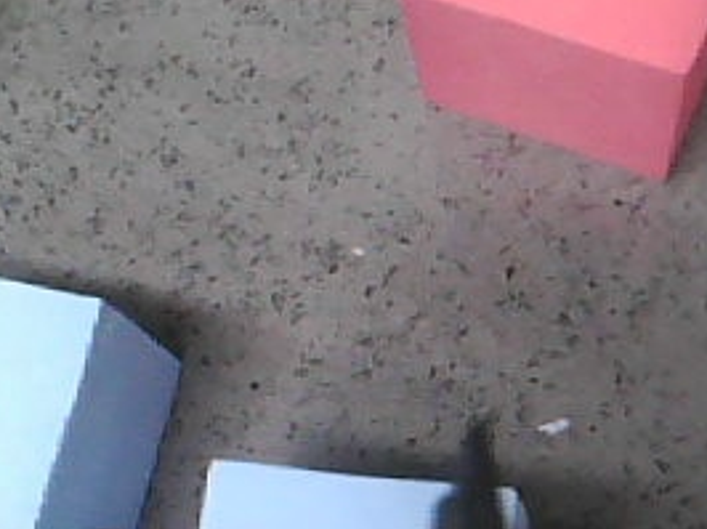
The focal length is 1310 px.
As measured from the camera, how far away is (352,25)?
33.3 centimetres

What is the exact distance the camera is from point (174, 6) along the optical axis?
13.47 inches

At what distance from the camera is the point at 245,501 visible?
24.3 centimetres

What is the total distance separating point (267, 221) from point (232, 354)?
34 millimetres

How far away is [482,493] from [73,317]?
15.2cm

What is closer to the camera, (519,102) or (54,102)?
(519,102)

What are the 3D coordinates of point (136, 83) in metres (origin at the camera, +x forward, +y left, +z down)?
(0.337, 0.056, -0.047)

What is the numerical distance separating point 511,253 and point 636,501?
2.46 inches

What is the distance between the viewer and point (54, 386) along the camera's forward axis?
0.838 ft

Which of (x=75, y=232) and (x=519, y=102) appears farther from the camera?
(x=75, y=232)

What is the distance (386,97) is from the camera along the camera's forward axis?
1.072ft

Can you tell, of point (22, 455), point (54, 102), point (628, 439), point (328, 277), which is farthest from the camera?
point (54, 102)

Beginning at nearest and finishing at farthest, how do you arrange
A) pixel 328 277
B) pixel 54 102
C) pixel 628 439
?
pixel 628 439 < pixel 328 277 < pixel 54 102

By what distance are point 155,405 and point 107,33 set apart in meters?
0.105

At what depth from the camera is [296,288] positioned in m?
0.316

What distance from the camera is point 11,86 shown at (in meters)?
0.342

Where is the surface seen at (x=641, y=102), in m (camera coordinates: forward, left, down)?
(0.272, -0.058, -0.033)

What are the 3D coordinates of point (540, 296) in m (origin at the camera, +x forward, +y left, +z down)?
(0.307, -0.043, 0.007)

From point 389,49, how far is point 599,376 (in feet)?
0.316

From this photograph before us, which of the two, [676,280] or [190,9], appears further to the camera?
[190,9]

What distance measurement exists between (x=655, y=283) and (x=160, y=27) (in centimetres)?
14.1

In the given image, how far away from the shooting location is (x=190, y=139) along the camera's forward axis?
0.331 meters

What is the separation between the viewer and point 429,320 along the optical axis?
1.014ft
